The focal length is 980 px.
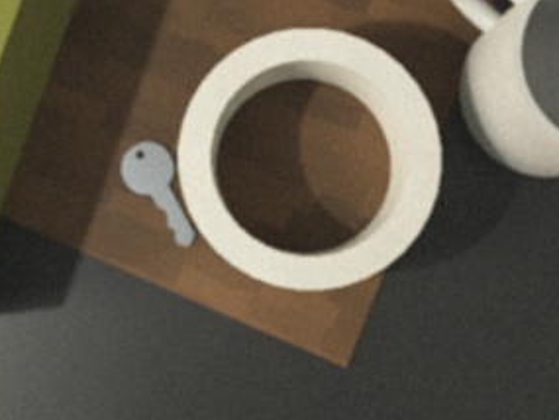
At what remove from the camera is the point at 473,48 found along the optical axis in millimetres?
420

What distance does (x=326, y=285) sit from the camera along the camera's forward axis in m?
0.377

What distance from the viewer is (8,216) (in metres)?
0.423

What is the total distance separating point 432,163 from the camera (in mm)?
379
